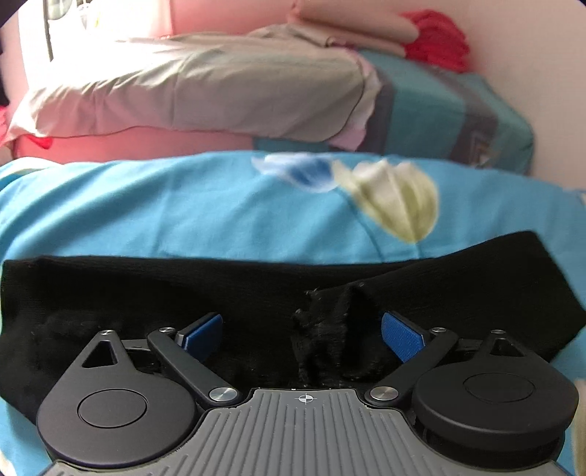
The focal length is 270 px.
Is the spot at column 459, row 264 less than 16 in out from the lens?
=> yep
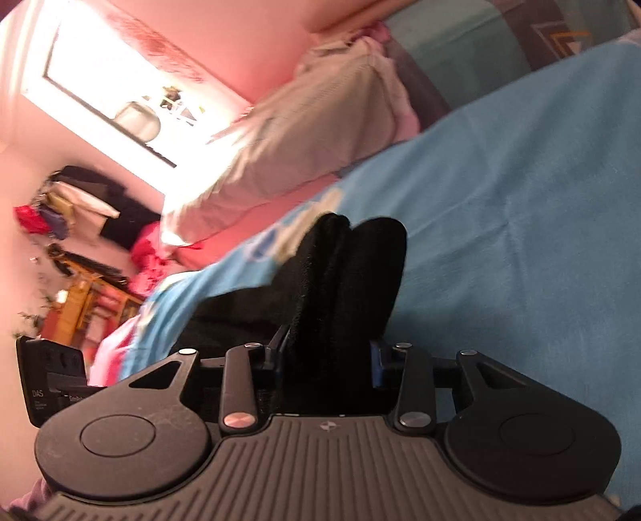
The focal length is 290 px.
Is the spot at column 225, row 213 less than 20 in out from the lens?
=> nope
